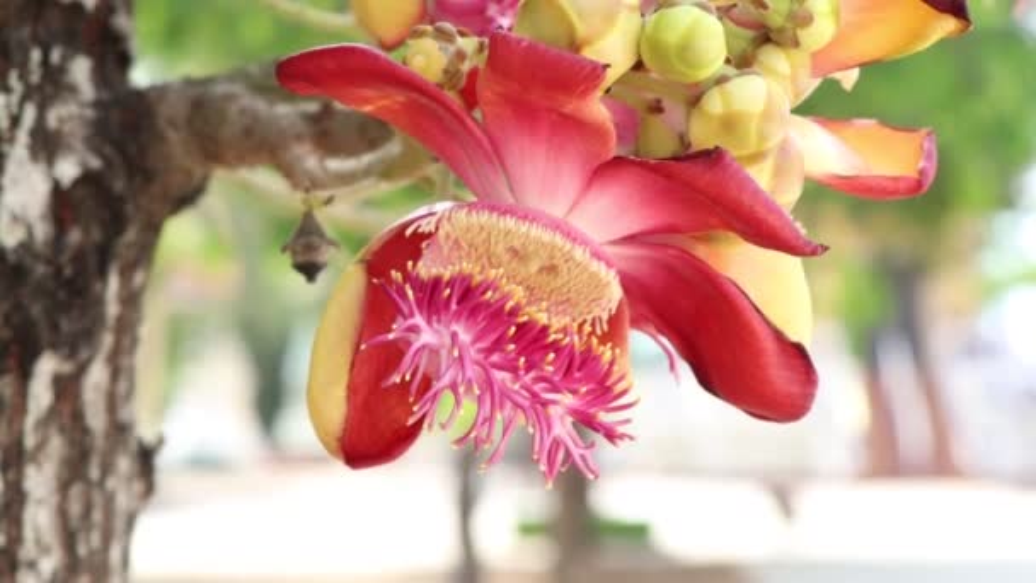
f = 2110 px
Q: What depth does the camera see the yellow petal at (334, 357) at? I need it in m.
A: ~0.429 meters
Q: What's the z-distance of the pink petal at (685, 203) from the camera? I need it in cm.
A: ~40.0 centimeters
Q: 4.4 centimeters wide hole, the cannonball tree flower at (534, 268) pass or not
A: no
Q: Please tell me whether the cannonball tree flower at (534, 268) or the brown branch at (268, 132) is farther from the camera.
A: the brown branch
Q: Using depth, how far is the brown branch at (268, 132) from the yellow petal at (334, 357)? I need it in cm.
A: ~13.6 centimeters
